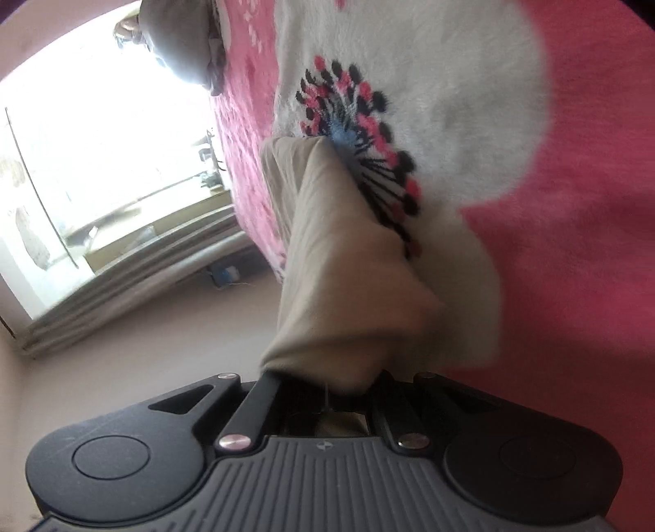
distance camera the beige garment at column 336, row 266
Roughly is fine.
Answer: 9 cm
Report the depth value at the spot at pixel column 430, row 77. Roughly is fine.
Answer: 8 cm
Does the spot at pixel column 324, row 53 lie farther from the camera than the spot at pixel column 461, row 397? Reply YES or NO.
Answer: YES
